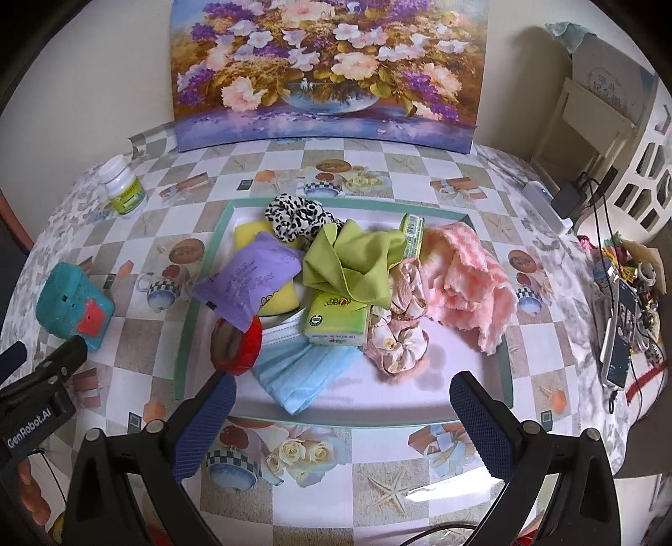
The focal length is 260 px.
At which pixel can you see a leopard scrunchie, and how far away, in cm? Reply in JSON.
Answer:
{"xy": [294, 214], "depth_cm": 22.9}

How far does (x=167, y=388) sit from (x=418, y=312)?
0.244 meters

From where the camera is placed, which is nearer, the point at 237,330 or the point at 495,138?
the point at 237,330

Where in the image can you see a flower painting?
[327, 71]

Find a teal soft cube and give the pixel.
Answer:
(71, 306)

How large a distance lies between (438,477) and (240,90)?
61.0 cm

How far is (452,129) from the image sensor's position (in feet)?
1.258

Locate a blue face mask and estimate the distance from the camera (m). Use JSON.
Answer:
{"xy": [302, 374], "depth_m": 0.197}

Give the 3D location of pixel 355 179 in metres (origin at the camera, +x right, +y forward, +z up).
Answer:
(0.021, 0.345, 0.168)

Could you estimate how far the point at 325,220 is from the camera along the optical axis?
229 millimetres

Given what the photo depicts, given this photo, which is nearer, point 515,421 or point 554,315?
point 515,421

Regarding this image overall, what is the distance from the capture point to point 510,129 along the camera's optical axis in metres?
0.431

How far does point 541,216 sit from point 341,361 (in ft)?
1.440

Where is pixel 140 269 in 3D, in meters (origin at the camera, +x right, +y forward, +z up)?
(-0.261, 0.261, 0.034)

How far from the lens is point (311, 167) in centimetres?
35.6

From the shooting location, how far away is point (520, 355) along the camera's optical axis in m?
0.229

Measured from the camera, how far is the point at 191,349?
21.8 cm

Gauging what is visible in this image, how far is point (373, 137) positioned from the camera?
1.341ft

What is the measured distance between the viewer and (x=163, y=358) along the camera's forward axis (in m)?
0.212

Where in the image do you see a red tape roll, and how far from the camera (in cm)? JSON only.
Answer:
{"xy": [235, 340], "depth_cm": 19.2}

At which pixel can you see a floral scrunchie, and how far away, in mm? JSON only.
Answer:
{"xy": [399, 336], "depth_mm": 212}

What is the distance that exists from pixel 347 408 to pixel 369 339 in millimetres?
63
